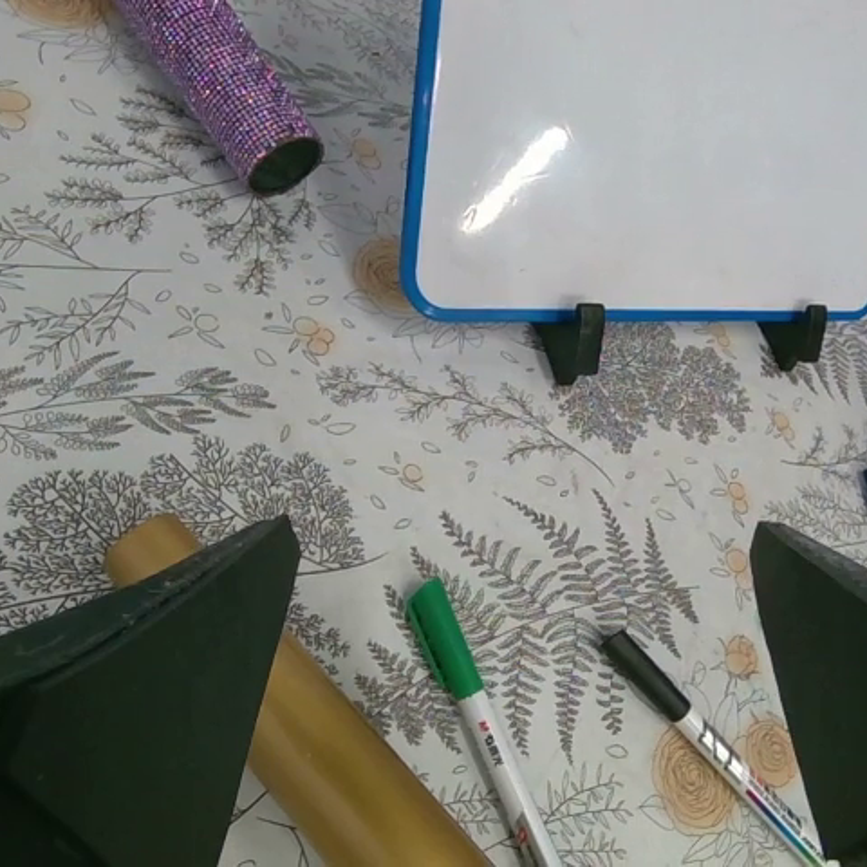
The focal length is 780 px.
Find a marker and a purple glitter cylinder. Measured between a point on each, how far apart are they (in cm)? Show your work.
Marker: pixel (428, 609), depth ~ 26.9 cm
Purple glitter cylinder: pixel (264, 139), depth ~ 29.5 cm
Difference across the image ~ 18.6 cm
Depth difference = 29.5 - 26.9 = 2.6 cm
Straight-line distance = sqrt(difference across the image**2 + depth difference**2) = sqrt(18.6**2 + 2.6**2) = 18.8 cm
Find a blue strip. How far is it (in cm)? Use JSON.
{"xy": [456, 315], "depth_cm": 31.4}
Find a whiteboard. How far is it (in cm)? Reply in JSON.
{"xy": [669, 149], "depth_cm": 33.4}
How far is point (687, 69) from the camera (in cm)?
32.3
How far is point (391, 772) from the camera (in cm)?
22.1
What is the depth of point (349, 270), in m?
0.326
